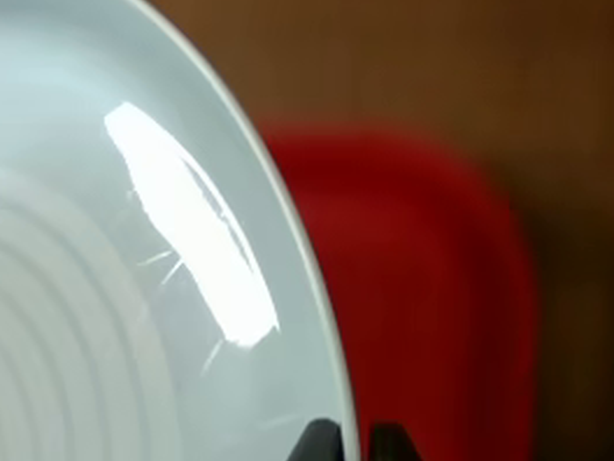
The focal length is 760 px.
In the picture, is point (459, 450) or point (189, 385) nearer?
point (189, 385)

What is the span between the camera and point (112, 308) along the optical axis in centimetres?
12.0

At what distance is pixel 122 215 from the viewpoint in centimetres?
12.4

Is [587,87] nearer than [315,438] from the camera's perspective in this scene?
No

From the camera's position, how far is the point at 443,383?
0.185 m

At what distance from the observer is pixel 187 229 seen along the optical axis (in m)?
0.120

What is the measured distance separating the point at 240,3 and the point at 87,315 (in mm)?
158

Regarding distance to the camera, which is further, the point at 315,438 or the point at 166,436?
the point at 166,436

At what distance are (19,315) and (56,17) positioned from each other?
53mm

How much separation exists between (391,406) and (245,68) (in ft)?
0.380

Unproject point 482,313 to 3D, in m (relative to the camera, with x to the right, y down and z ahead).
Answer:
(0.043, 0.020, 0.183)

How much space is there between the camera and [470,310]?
0.187m

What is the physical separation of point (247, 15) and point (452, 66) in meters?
0.074

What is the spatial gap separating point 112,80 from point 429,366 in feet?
0.340

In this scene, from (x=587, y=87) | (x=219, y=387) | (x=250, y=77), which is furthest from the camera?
(x=250, y=77)

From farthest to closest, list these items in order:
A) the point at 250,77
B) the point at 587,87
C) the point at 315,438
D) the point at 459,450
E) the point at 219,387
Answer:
1. the point at 250,77
2. the point at 587,87
3. the point at 459,450
4. the point at 219,387
5. the point at 315,438

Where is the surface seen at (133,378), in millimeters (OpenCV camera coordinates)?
(-26, 22, 116)

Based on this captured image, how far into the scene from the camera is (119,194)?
0.410ft

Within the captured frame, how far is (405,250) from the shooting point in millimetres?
199

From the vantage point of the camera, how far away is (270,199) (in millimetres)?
116

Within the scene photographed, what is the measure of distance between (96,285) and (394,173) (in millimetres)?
96

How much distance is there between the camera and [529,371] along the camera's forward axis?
167mm

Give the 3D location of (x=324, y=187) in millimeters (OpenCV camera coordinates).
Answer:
(5, -12, 208)
